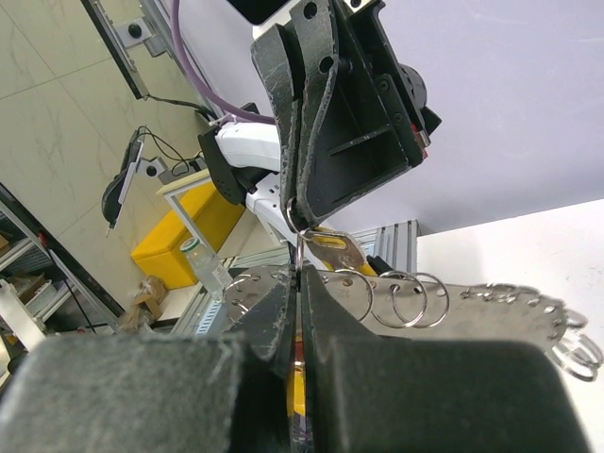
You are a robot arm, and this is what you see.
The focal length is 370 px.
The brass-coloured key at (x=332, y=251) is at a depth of 5.8 in.
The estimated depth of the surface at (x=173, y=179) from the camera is 33.2 in.
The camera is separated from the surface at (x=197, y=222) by 104.8 in.
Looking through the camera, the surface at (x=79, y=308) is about 92.3 in away.
